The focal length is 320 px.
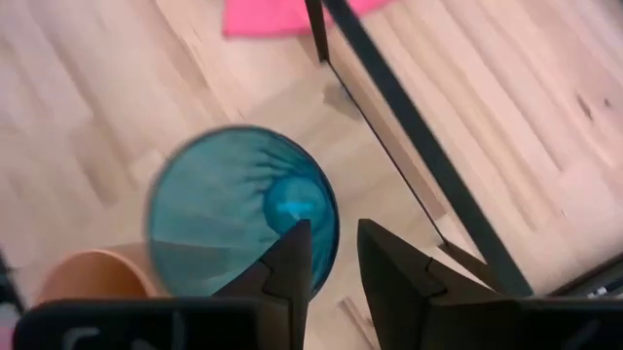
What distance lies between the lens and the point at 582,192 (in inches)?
12.18

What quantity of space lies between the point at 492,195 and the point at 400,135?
111 millimetres

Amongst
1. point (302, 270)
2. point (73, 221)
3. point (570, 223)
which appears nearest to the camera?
point (302, 270)

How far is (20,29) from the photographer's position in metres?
0.391

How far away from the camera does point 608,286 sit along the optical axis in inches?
11.31

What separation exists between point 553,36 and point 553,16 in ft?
0.069

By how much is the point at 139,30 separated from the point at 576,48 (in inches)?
18.74

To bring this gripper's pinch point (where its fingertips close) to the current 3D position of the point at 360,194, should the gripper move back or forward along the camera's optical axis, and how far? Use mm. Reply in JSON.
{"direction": "forward", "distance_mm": 181}

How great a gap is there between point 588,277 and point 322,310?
259 millimetres

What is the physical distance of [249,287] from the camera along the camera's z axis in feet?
0.202

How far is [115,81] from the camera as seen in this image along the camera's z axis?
14.72 inches

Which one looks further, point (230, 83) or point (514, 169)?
point (230, 83)

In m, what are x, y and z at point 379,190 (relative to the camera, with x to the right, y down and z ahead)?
(0.064, 0.011, 0.289)

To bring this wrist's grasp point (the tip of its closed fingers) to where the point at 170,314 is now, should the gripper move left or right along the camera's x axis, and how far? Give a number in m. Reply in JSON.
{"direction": "left", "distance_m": 0.026}

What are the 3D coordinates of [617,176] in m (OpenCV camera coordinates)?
(0.302, -0.001, 0.306)

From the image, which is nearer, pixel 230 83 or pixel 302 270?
pixel 302 270

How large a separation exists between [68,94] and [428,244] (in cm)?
44.4

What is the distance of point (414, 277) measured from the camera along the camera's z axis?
0.066 meters

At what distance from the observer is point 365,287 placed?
0.318ft

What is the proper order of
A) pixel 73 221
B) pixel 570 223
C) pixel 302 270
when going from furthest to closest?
1. pixel 73 221
2. pixel 570 223
3. pixel 302 270

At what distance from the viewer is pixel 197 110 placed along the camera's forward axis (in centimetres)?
36.0

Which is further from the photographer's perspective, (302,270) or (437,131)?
(437,131)

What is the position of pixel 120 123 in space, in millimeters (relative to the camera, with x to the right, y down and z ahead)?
(-224, -64, 372)

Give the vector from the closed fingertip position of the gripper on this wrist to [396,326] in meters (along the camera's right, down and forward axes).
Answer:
(0.010, 0.016, -0.035)

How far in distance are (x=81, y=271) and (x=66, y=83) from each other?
28.5cm

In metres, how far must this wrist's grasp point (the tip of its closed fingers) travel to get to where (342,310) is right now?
0.256

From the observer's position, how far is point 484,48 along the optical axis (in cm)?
32.4
